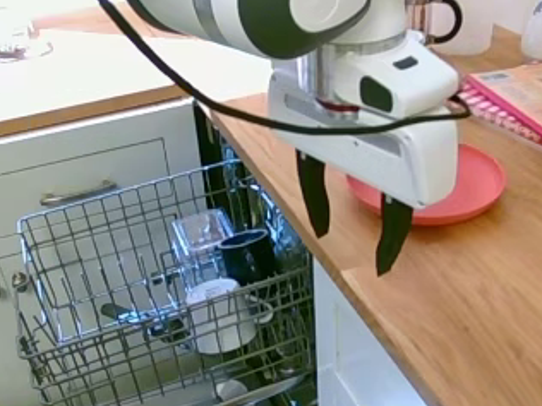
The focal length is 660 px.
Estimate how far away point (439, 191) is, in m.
0.518
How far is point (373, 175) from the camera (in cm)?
55.2
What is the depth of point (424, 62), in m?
0.505
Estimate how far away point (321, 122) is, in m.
0.580
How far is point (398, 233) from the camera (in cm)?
58.7
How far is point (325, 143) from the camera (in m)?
0.587
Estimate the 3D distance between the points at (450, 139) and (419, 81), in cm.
5.3
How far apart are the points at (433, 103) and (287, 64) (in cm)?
16.7
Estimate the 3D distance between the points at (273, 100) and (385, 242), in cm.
16.9
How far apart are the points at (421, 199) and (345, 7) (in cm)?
16.3
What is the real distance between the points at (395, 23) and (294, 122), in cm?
14.7
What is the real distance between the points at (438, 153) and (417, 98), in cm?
4.8
